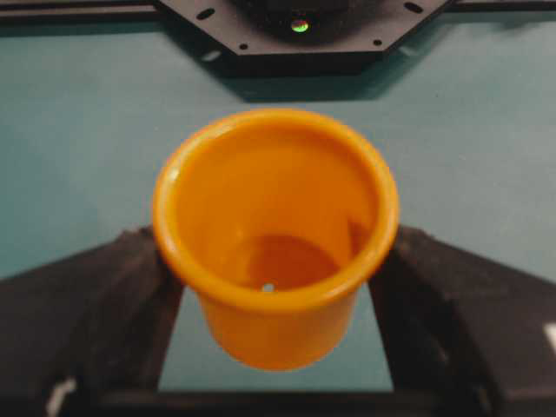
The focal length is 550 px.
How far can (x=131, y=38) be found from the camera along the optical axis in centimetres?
34.0

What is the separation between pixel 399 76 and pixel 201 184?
202 millimetres

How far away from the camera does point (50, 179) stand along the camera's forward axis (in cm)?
27.9

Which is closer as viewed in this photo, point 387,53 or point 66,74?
point 387,53

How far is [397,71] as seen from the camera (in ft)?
1.017

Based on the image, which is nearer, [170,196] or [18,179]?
[170,196]

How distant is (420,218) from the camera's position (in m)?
0.254

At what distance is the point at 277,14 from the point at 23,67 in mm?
156

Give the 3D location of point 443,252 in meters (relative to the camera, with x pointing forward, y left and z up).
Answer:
(0.108, -0.034, -0.009)

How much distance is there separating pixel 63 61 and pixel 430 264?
0.293 metres

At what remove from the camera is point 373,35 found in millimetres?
289

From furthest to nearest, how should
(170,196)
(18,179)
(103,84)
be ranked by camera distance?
(103,84) → (18,179) → (170,196)

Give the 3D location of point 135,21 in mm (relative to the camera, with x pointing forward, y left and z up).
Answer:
(346, 83, 115)

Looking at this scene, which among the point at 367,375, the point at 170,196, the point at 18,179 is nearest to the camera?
the point at 170,196

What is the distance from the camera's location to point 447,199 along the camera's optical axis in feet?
0.851

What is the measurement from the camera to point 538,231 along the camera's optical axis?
0.247 m

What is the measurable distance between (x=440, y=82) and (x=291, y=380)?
0.604 ft

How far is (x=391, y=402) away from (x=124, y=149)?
238 mm

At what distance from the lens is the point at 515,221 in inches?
9.87

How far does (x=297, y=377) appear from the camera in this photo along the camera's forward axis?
0.214m

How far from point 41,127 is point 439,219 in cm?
21.4

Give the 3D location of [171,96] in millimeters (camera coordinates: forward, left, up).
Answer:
(309, 54, 60)

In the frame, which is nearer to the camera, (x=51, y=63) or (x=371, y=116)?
(x=371, y=116)
